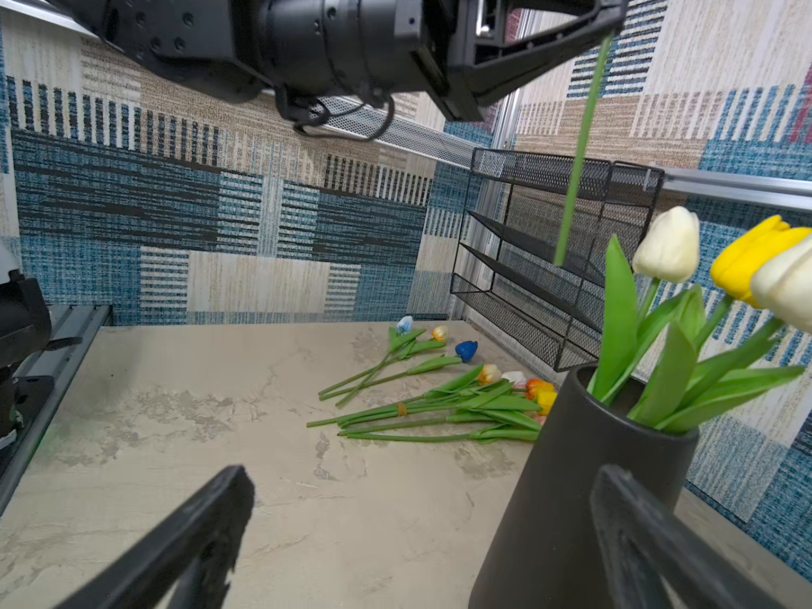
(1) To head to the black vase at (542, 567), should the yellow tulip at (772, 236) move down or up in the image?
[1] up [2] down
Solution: 2
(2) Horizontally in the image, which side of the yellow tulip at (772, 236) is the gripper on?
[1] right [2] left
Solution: 2
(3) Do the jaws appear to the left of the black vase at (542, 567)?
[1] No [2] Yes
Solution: 2
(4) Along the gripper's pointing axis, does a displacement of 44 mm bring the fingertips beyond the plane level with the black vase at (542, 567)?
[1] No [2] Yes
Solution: 1
